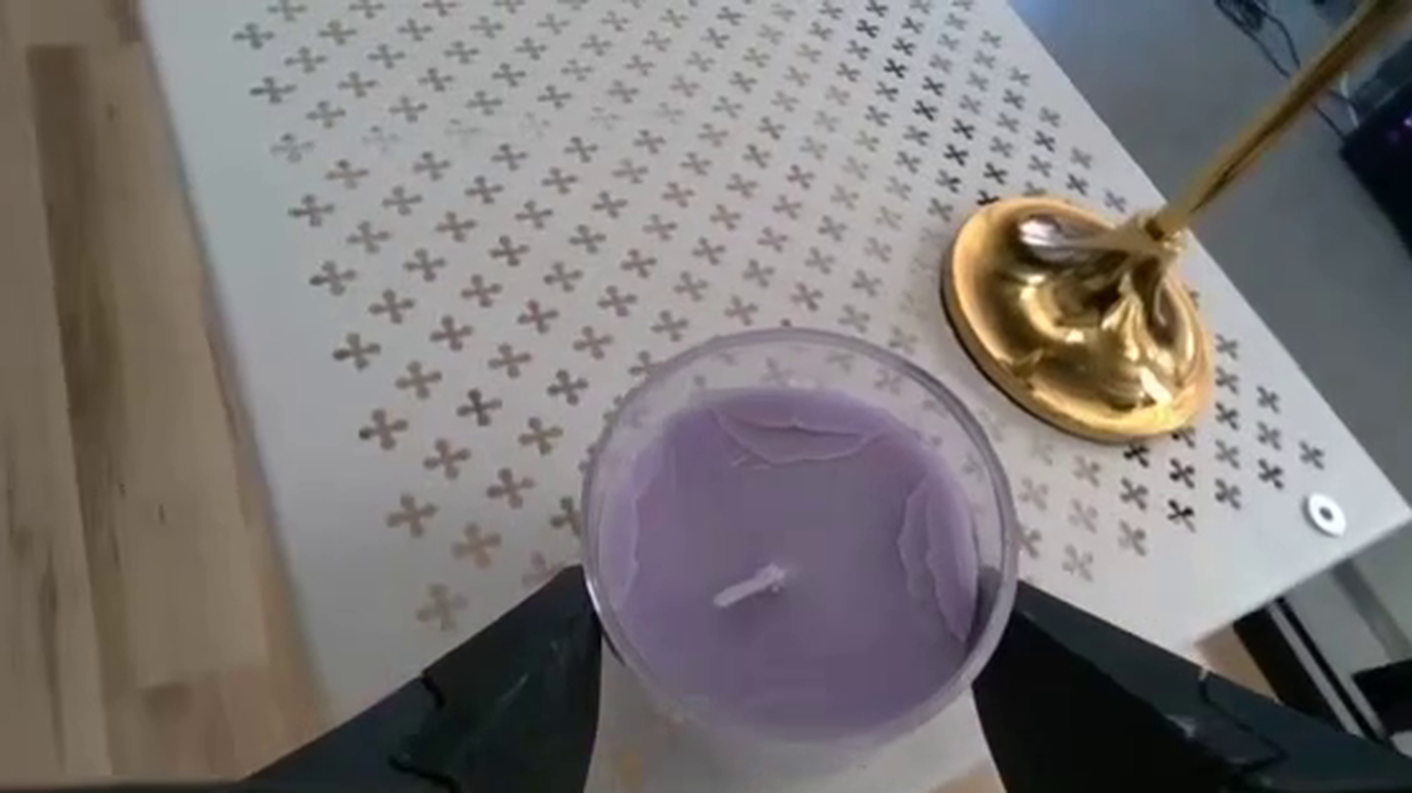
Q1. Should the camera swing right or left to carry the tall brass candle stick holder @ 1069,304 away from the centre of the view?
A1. left

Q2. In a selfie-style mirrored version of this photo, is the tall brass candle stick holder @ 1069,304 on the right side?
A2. no

